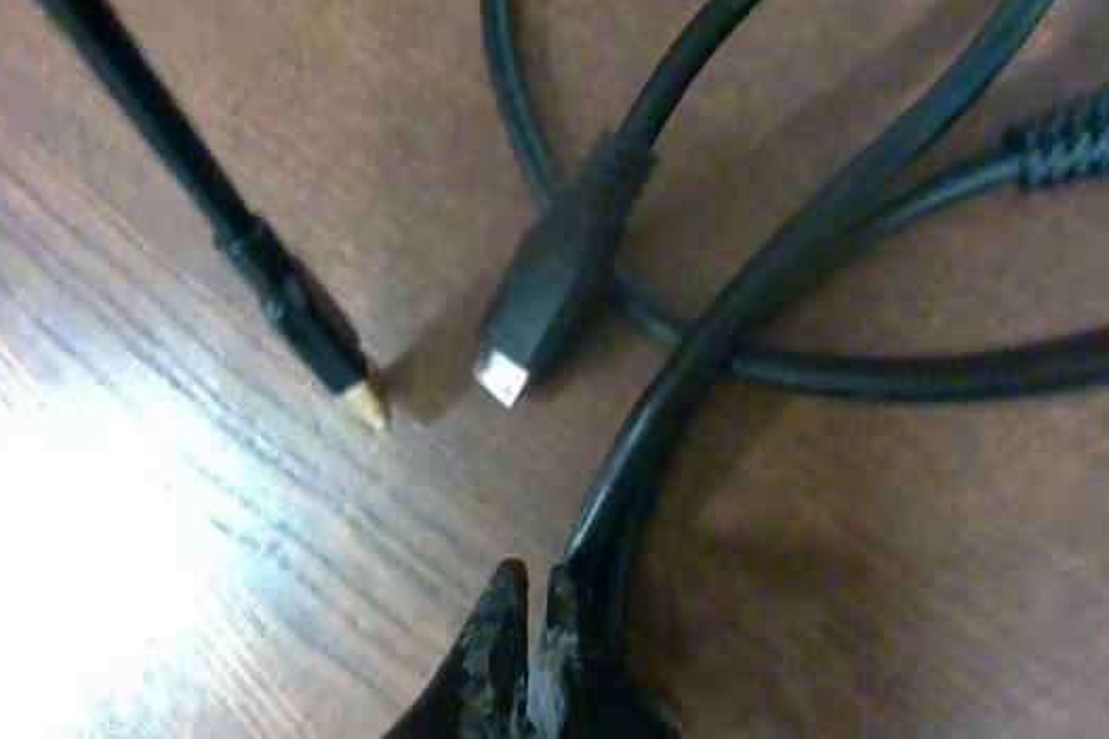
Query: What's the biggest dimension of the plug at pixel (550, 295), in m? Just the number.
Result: 0.044
